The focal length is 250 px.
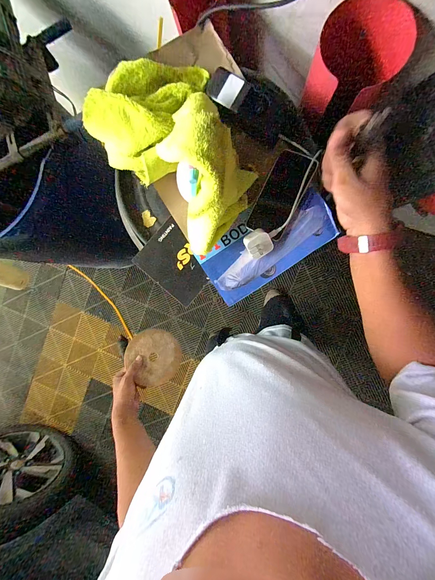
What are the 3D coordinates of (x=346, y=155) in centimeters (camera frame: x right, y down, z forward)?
(14.7, -15.3, 28.2)

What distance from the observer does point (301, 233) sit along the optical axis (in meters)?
0.487

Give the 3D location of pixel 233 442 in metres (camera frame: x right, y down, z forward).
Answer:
(0.016, 0.160, 0.260)

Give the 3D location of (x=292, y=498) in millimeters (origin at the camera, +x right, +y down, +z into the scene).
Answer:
(58, 160, 191)

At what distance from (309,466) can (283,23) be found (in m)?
0.796

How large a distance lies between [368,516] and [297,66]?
853 millimetres

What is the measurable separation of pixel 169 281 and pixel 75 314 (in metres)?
0.676

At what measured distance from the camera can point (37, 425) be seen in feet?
5.326

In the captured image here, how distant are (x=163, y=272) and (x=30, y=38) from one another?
108.1 centimetres

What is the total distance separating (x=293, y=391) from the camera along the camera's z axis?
297 mm

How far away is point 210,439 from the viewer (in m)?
0.281

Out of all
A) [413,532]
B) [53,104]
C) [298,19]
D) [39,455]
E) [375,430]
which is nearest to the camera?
[413,532]

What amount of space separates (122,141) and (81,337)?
1540 millimetres

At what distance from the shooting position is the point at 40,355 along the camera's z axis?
1632 mm

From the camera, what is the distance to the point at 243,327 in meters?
1.493

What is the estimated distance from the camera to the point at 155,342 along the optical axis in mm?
676

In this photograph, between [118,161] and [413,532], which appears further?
[118,161]

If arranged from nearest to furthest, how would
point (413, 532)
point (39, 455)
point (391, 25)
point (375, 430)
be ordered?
point (413, 532) → point (375, 430) → point (391, 25) → point (39, 455)

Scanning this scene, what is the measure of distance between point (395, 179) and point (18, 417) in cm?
241.6

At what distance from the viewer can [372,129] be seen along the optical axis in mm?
259

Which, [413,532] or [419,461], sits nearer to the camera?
[413,532]

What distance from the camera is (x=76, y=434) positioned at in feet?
5.394

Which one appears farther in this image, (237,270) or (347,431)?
(237,270)
